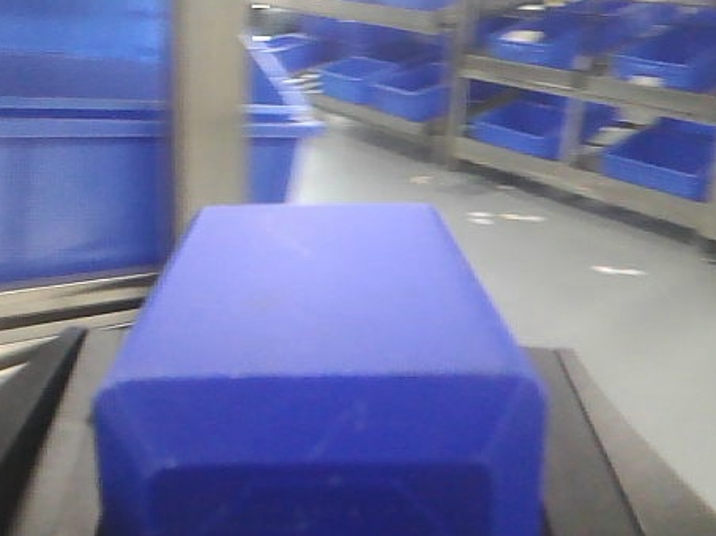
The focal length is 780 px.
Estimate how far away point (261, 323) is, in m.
0.084
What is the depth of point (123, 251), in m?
0.755
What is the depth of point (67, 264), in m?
0.728
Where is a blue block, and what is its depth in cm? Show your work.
Location: (322, 409)
Edge pixels: (95, 421), (543, 421)
Span in pixels = 543 - 95 = 448 px
Physical span ≈ 4.2 cm
Distance from the camera = focal length × physical span / span in pixels = 780 × 4.2 / 448 = 7.3 cm
